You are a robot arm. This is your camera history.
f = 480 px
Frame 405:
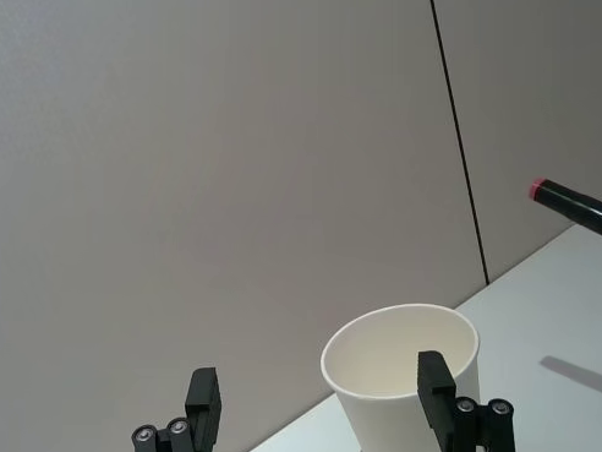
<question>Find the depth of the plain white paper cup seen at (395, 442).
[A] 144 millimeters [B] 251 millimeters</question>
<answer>[B] 251 millimeters</answer>
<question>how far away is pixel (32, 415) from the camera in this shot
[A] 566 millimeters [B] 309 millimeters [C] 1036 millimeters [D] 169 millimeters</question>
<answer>[B] 309 millimeters</answer>
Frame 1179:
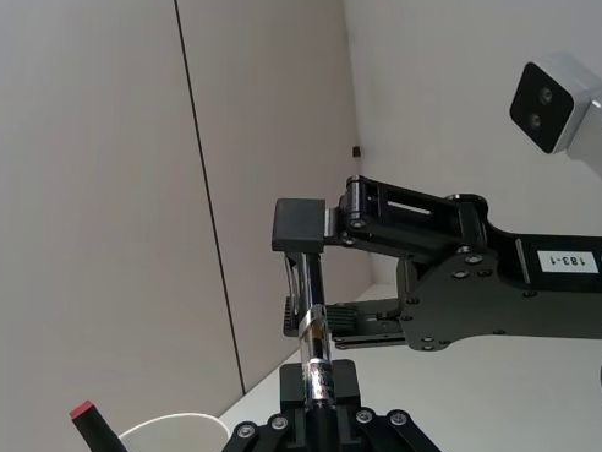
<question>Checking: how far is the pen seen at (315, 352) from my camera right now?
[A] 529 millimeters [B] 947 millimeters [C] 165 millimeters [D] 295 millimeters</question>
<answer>[C] 165 millimeters</answer>
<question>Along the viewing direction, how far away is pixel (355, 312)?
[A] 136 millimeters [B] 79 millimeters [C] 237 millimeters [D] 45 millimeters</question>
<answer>[C] 237 millimeters</answer>
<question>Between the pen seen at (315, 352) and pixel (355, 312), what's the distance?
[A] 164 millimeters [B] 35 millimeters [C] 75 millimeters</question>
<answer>[C] 75 millimeters</answer>
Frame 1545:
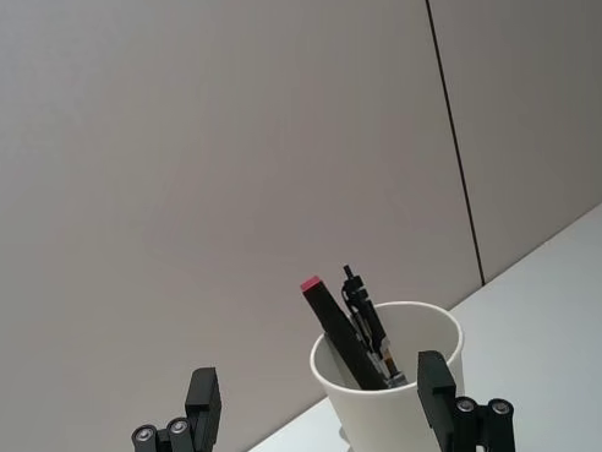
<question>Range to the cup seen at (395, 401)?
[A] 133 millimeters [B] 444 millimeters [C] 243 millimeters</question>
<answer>[C] 243 millimeters</answer>
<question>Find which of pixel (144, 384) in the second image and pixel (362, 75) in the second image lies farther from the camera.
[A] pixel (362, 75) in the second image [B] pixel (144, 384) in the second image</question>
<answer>[A] pixel (362, 75) in the second image</answer>
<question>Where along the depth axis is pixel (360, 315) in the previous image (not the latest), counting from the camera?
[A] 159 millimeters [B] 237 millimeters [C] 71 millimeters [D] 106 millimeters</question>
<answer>[B] 237 millimeters</answer>
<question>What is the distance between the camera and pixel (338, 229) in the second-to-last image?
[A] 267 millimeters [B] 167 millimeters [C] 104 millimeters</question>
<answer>[B] 167 millimeters</answer>
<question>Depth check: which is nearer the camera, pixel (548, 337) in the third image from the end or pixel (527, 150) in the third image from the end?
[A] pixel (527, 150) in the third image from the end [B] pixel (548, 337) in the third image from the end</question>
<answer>[B] pixel (548, 337) in the third image from the end</answer>
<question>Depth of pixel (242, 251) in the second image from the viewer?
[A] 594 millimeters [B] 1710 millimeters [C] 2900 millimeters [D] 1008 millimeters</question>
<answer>[A] 594 millimeters</answer>
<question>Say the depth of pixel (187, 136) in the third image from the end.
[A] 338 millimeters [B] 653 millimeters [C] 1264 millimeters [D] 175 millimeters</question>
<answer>[A] 338 millimeters</answer>
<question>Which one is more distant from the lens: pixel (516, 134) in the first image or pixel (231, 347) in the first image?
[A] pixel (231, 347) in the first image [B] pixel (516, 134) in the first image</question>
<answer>[B] pixel (516, 134) in the first image</answer>
